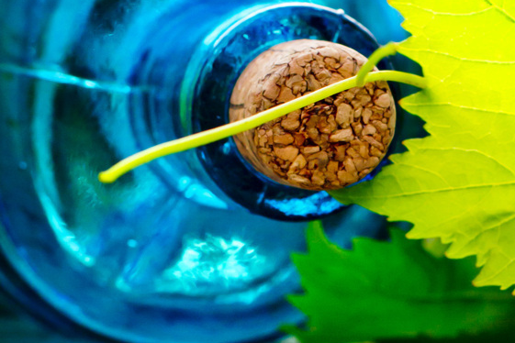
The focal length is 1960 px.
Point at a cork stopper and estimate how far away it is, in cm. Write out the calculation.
Pixel: (317, 127)
Edge pixels: (241, 72), (379, 159)
Size in pixels = √((379 - 241)² + (159 - 72)²) = 163 px
True size ≈ 2.2 cm
Depth = focal length · true size / size in pixels = 1960 · 2.2 / 163 = 26.5 cm
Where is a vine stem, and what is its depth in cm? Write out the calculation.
Pixel: (261, 118)
Edge pixels: (100, 177), (419, 75)
Size in pixels = √((419 - 100)² + (177 - 75)²) = 335 px
True size ≈ 4.2 cm
Depth = focal length · true size / size in pixels = 1960 · 4.2 / 335 = 24.6 cm
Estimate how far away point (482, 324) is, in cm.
30.0
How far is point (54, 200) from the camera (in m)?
0.28
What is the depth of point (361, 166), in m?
0.27
